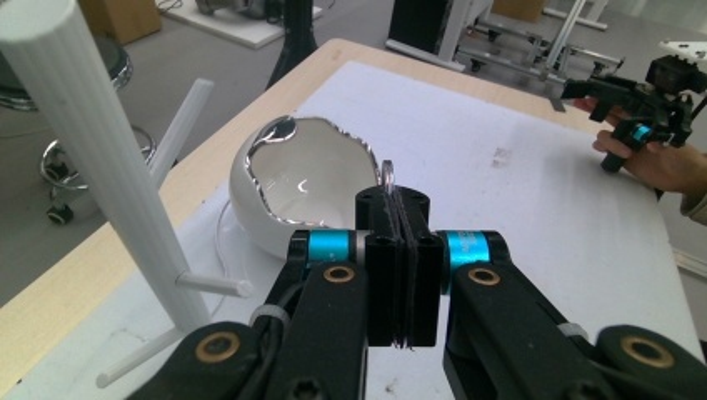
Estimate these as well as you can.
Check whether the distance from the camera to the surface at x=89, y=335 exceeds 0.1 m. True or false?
True.

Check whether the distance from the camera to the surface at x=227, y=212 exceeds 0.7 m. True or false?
False.

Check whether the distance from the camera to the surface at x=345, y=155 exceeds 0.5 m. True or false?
False.

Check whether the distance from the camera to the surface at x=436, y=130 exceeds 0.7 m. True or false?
False.

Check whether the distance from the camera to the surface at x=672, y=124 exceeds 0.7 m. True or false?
False.

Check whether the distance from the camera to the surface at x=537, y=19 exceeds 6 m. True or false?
False.

